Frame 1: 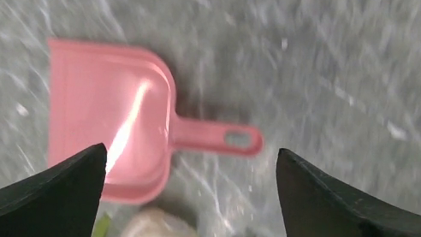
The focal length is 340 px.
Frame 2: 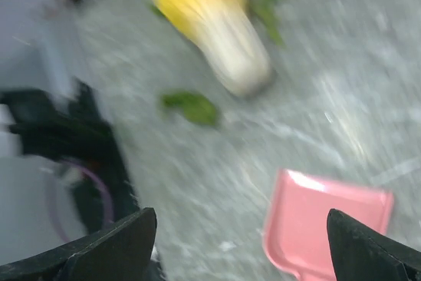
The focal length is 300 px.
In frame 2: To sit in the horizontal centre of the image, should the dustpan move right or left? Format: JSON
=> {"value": "left"}
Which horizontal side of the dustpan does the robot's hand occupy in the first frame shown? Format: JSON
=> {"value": "right"}
